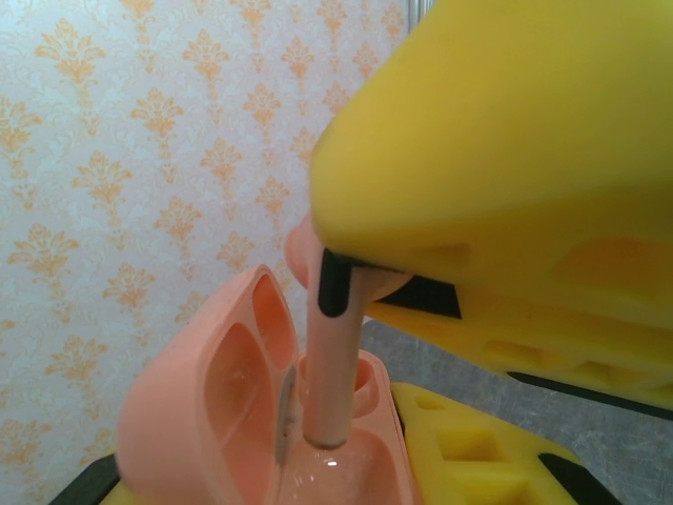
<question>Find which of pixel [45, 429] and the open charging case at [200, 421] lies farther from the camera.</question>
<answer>pixel [45, 429]</answer>
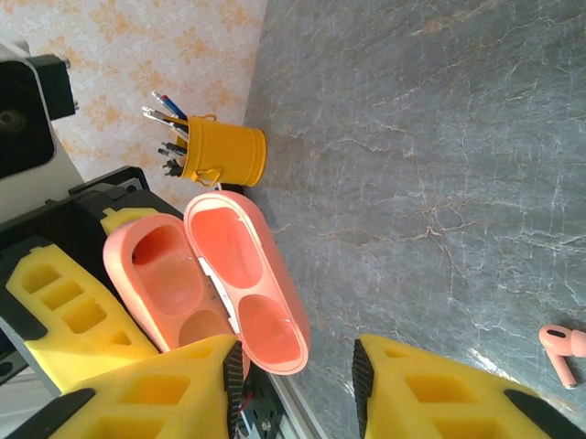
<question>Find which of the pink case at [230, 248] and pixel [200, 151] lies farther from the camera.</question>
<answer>pixel [200, 151]</answer>
